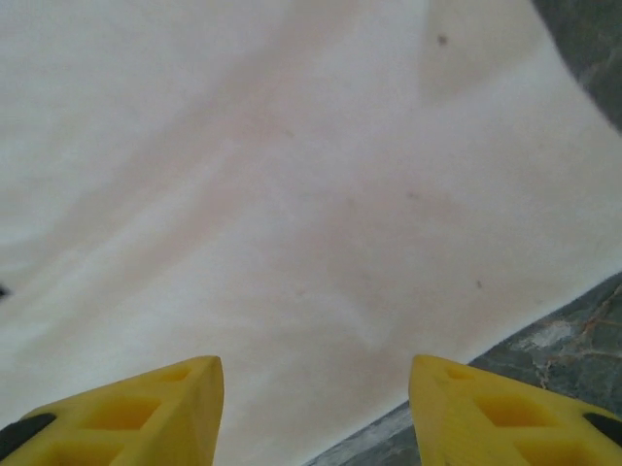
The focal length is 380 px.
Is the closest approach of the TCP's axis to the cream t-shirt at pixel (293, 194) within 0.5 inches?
no
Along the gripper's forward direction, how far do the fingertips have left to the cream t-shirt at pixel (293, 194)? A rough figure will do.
6 centimetres
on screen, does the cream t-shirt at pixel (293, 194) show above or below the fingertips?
above
